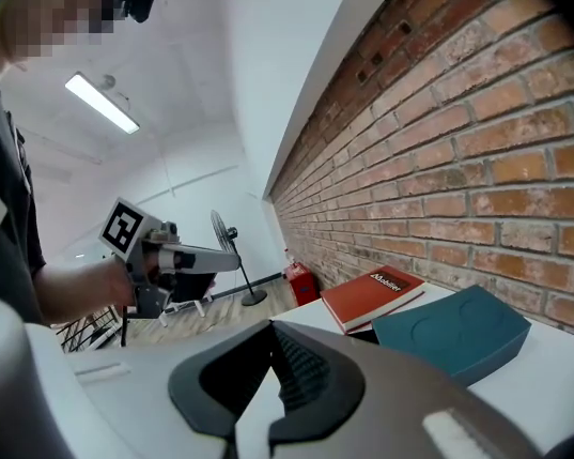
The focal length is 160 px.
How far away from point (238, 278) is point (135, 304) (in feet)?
9.090

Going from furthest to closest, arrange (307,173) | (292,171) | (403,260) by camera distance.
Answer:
(292,171) → (307,173) → (403,260)

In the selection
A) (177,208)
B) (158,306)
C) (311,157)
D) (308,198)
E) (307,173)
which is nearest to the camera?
(158,306)

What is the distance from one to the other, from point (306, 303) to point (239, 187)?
7.100 feet

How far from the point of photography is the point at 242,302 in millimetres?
2241

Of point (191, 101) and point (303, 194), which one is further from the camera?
point (191, 101)

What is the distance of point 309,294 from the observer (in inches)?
53.65

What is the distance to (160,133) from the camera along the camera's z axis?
2267 mm

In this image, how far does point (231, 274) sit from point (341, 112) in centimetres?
276.4

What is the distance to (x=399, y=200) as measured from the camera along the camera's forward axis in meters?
0.431

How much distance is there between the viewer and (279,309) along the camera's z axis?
1834mm

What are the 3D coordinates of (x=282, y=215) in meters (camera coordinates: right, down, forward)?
(-0.057, -0.190, 2.179)

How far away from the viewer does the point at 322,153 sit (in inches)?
29.74

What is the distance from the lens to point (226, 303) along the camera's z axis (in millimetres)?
2391

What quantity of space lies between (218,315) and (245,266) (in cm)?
95.3

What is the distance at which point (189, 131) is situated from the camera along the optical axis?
8.033 feet

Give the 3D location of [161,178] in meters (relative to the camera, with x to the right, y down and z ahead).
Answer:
(-2.223, -0.970, 2.375)

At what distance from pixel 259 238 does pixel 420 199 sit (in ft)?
8.470

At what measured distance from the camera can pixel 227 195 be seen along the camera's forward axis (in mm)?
2650

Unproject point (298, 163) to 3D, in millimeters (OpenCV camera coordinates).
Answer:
(84, -456, 1077)

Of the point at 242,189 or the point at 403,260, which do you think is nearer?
the point at 403,260

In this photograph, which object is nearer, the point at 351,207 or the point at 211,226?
the point at 351,207

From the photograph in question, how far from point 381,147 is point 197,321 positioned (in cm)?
274.8
